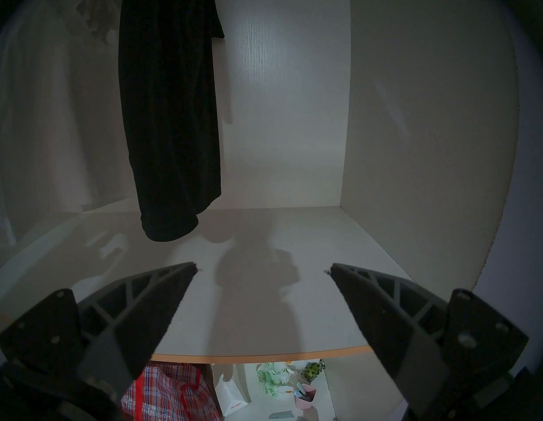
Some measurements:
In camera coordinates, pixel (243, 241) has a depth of 54.9 centimetres.
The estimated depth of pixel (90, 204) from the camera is 70.4 centimetres.
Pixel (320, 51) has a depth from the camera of 57.4 centimetres.
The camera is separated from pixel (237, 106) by 61.6 centimetres.
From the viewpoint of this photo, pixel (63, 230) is 58.6 centimetres away.
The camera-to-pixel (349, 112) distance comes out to 64.4 centimetres.
